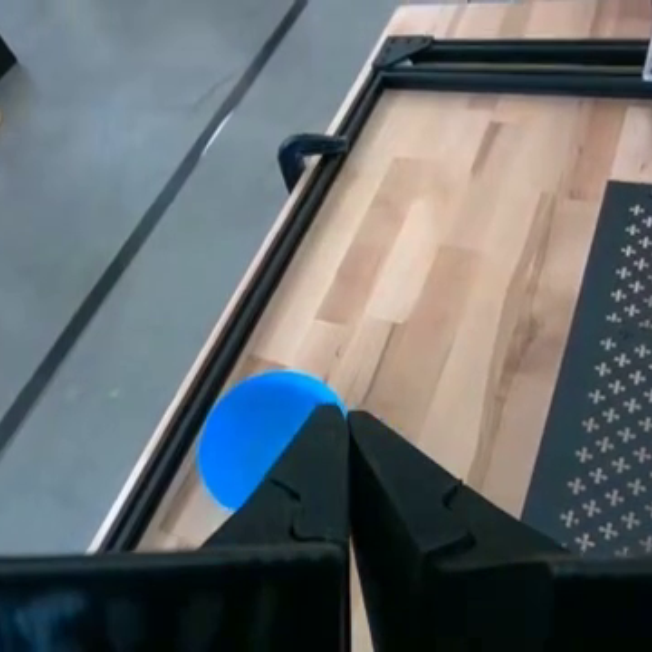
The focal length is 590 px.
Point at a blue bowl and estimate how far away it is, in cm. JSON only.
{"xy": [259, 415], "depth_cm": 49.1}
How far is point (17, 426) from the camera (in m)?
1.698
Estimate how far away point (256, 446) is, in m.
0.489
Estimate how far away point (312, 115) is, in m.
2.123
